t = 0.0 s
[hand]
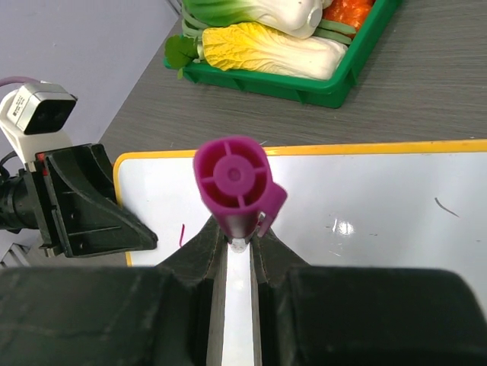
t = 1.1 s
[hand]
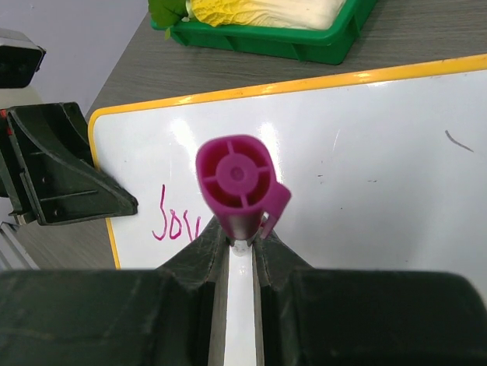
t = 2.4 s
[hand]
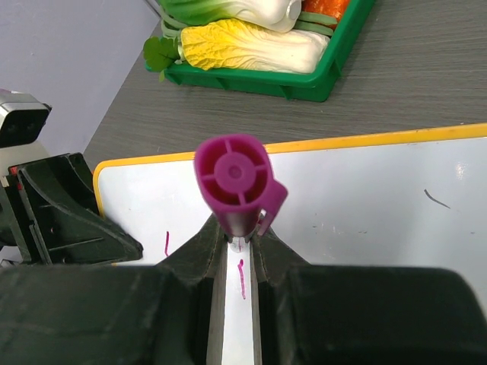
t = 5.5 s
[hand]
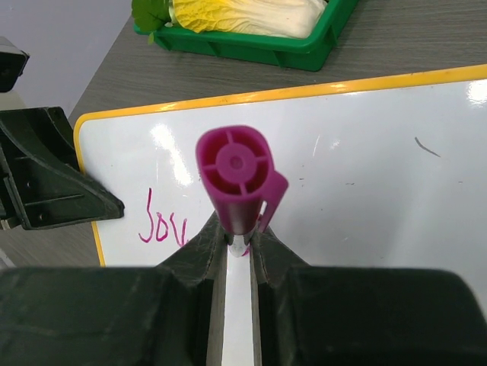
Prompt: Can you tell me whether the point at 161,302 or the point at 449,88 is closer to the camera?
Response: point at 161,302

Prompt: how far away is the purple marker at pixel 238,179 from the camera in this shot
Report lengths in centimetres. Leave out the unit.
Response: 5.1

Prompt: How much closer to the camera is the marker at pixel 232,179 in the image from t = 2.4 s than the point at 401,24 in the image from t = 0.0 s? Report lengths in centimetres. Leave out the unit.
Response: 36.1

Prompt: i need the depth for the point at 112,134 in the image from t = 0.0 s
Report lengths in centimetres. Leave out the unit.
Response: 66.4

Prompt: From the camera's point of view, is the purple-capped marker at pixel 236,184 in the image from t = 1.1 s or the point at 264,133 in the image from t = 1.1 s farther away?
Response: point at 264,133 in the image from t = 1.1 s

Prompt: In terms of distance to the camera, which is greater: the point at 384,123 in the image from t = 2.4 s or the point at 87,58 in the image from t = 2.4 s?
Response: point at 87,58 in the image from t = 2.4 s

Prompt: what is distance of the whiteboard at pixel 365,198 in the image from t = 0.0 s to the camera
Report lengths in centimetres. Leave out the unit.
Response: 16.7

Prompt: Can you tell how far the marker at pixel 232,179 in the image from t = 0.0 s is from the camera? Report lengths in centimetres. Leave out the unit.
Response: 5.6

